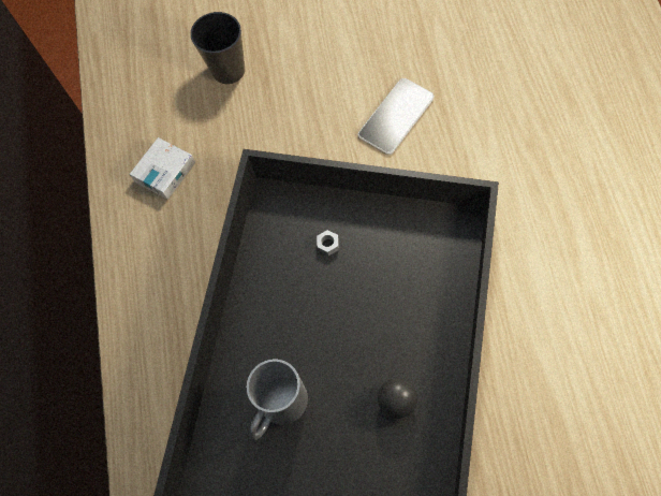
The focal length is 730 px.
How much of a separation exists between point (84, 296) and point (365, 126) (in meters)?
0.93

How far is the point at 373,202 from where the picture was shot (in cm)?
117.6

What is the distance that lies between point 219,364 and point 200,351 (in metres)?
0.07

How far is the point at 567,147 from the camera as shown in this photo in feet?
3.91

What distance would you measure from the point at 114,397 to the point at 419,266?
0.49 meters

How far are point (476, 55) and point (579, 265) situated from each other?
42.5 cm

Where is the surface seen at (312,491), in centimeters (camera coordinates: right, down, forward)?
(-2.4, 33.7, 101.2)

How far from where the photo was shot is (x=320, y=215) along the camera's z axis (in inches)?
46.24

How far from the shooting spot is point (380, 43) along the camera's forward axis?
130.0 cm

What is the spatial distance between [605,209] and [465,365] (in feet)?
1.15

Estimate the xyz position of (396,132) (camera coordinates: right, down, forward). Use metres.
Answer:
(0.111, -0.194, 1.217)

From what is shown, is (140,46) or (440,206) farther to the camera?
(140,46)

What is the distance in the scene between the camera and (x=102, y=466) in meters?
1.69

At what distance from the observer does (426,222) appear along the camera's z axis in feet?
3.79

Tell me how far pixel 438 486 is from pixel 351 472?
12.3cm

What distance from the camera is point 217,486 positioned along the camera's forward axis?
1.03 metres

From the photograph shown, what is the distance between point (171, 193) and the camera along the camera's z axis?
3.966 ft

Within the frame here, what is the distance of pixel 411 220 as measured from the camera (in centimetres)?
115.9

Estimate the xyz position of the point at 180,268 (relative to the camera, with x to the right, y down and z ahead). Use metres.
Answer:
(-0.233, 0.033, 1.160)
